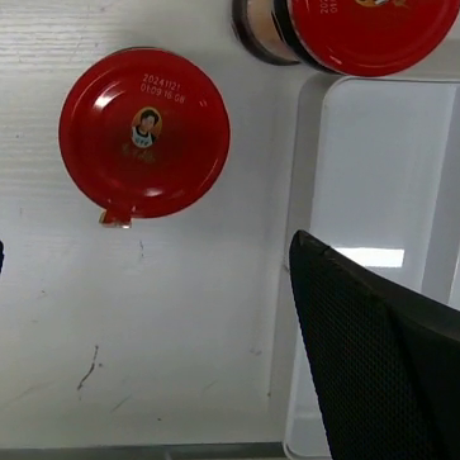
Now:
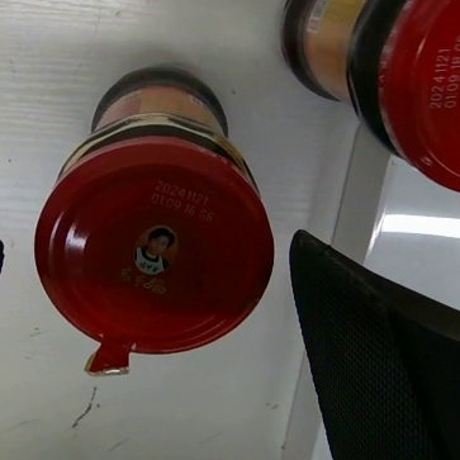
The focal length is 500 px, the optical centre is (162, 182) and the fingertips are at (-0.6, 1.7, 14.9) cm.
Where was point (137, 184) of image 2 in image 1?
[130, 77]
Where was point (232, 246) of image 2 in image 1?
[199, 122]
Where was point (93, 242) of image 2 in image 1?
[101, 123]
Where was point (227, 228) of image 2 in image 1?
[195, 108]
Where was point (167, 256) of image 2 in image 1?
[154, 132]
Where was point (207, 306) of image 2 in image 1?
[183, 173]
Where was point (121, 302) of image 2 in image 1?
[122, 172]
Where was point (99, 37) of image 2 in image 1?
[88, 29]
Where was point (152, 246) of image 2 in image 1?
[143, 124]
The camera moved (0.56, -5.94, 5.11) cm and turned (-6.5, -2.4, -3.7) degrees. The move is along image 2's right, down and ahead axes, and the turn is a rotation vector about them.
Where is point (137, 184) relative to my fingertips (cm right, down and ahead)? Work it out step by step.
Match in image 1: (130, 77)
Lens distortion: small
With the camera's turn undone = (130, 77) rotated by (6.5, 2.4, 3.7) degrees = (159, 15)
Disparity in y = 15 - 184 = -169 px
Pixels from centre = 15 - 182 = -167 px
Depth = (focal length * move down - pixels from centre * move ahead) / disparity = (500 * (-5.94) - (-167) * 5.11) / (-169) = (-2970 - (-853.37)) / (-169) = -2116.63 / (-169) = 12.5 cm
Right of the camera = (x - centre x) * depth / focal length = (137 - 162) * 12.5 / 500 = -0.6 cm
Down from the camera = (y - centre y) * depth / focal length = (184 - 182) * 12.5 / 500 = 0.1 cm
From the fingertips = (right, down, depth) - fingertips = (-0.6, 0.1, 12.5) - (-0.6, 1.7, 14.9) = (0.0, -1.6, -2.4) cm
Between the fingers? no
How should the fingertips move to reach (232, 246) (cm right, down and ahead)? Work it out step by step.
Match in image 1: (199, 122)
Lens distortion: small
With the camera's turn undone = (199, 122) rotated by (6.5, 2.4, 3.7) degrees = (227, 66)
Disparity in y = 66 - 246 = -180 px
Pixels from centre = 66 - 182 = -116 px
Depth = (focal length * move down - pixels from centre * move ahead) / disparity = (500 * (-5.94) - (-116) * 5.11) / (-180) = (-2970 - (-592.76)) / (-180) = -2377.24 / (-180) = 13.2 cm
Right of the camera = (x - centre x) * depth / focal length = (232 - 162) * 13.2 / 500 = 1.8 cm
Down from the camera = (y - centre y) * depth / focal length = (246 - 182) * 13.2 / 500 = 1.7 cm
From the fingertips = (right, down, depth) - fingertips = (1.8, 1.7, 13.2) - (-0.6, 1.7, 14.9) = (2.4, 0.0, -1.7) cm
Between the fingers? maybe
